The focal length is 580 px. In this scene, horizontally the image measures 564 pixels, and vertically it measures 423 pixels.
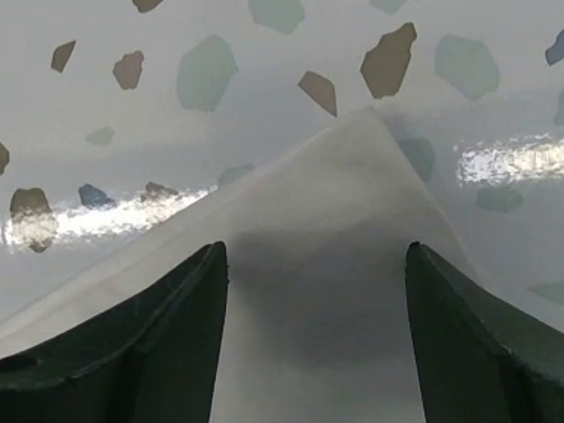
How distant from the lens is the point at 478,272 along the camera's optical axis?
14.9 centimetres

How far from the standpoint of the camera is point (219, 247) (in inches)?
5.69

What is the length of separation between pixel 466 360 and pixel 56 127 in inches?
5.15

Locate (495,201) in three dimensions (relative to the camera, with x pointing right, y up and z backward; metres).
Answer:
(0.055, 0.002, -0.146)

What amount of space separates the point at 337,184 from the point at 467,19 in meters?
0.05

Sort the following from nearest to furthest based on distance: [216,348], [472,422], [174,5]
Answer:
[472,422] < [216,348] < [174,5]

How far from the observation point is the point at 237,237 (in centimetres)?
16.0

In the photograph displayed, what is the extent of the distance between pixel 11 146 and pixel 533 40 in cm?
14.7

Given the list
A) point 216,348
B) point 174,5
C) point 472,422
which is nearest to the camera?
point 472,422

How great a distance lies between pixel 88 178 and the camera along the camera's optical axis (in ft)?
0.55

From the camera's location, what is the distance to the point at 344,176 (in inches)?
6.03

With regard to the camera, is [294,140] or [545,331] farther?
[294,140]

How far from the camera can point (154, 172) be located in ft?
0.54

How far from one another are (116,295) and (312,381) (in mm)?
60

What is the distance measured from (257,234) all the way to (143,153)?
39 millimetres

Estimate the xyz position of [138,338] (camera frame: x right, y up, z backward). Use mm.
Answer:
(-21, -19, -88)

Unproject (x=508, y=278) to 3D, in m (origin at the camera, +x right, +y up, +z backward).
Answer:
(0.059, -0.017, -0.148)

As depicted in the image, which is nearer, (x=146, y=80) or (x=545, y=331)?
(x=545, y=331)

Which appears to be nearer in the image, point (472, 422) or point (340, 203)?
point (472, 422)

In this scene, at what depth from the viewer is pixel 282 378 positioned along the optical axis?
0.531ft

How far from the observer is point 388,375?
15.6 cm

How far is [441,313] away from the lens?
0.350 feet

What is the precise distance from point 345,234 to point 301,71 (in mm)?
45
